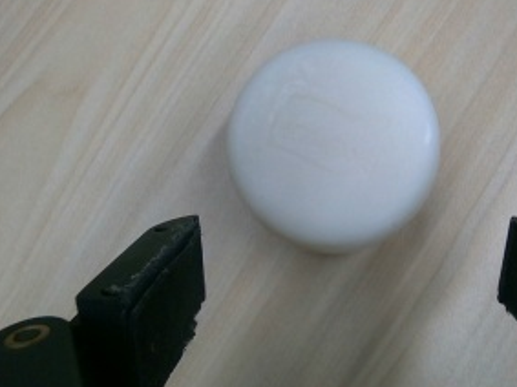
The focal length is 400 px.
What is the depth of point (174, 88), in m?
0.155
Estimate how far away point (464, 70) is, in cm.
14.9
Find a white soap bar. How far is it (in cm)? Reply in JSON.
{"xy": [333, 143], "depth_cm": 11.3}
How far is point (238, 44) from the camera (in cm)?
15.5
